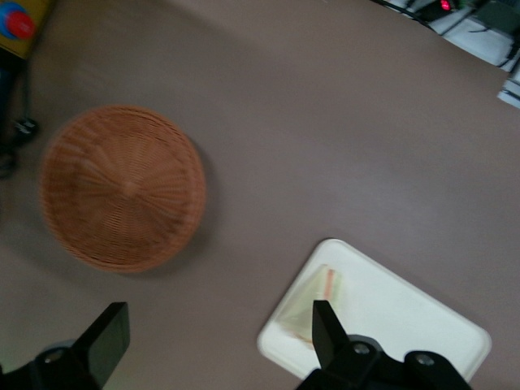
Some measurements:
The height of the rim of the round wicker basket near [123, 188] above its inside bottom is 43 mm.
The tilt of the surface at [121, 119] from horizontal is 53 deg.
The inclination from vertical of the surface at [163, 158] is 87 deg.
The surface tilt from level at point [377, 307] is 1 deg.
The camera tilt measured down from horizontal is 88 deg.
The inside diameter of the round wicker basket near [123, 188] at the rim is 274 mm.
